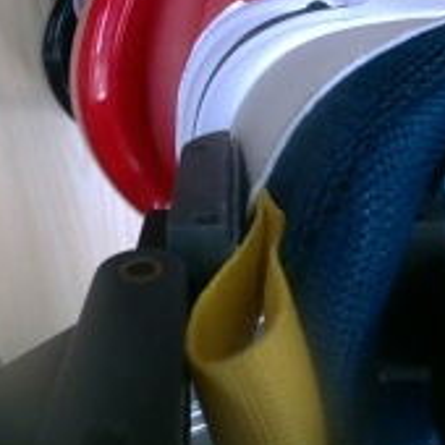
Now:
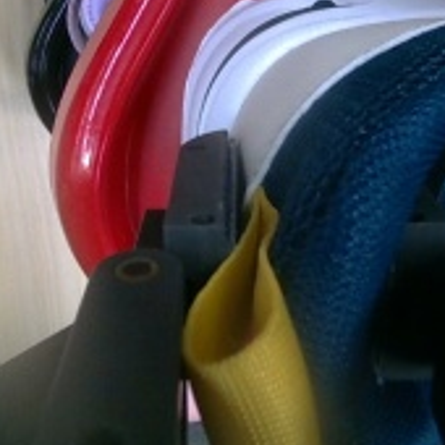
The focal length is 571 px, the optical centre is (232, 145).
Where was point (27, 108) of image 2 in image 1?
[47, 104]
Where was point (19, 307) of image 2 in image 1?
[59, 297]
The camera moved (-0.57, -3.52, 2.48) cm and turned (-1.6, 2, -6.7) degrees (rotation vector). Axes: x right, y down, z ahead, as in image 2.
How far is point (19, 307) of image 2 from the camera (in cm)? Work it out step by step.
In image 1: (59, 297)
Lens distortion: small
With the camera's turn undone = (59, 297) rotated by (1.6, -2, 6.7) degrees = (22, 259)
Shift in y = 259 - 307 = -48 px
Pixels from centre = 259 - 145 = 114 px
Depth = (focal length * move down - pixels from centre * move ahead) / shift = (571 * (-3.52) - 114 * 2.48) / (-48) = (-2009.92 - 282.72) / (-48) = -2292.64 / (-48) = 47.8 cm
